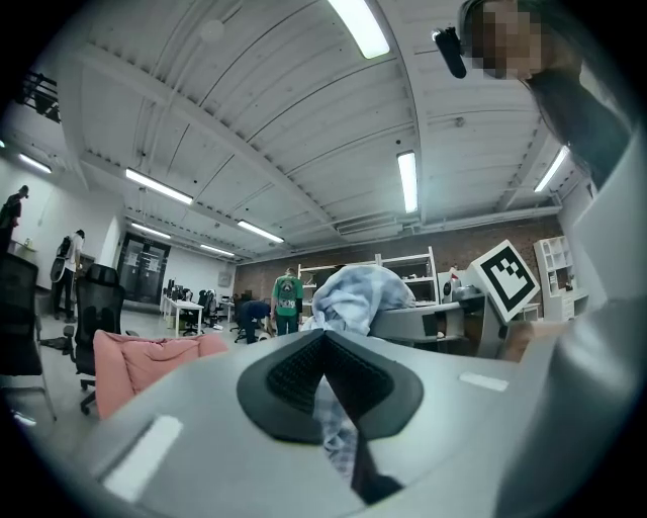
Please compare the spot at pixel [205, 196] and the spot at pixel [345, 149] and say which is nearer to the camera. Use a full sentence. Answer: In the depth comparison of the spot at pixel [205, 196] and the spot at pixel [345, 149], the closer one is the spot at pixel [345, 149].
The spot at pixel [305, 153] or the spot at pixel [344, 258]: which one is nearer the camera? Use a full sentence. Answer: In this photo, of the spot at pixel [305, 153] and the spot at pixel [344, 258], the one closer to the camera is the spot at pixel [305, 153].
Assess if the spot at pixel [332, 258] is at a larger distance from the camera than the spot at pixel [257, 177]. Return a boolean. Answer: True
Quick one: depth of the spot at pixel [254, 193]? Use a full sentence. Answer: The distance between the camera and the spot at pixel [254, 193] comes out to 2.67 metres.
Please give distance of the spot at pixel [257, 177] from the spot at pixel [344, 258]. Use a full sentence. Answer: The spot at pixel [344, 258] lies at a distance from the spot at pixel [257, 177] of about 2.89 metres.
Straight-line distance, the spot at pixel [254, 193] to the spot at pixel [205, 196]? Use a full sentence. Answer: Measured point to point, the spot at pixel [254, 193] and the spot at pixel [205, 196] are 1.11 metres apart.
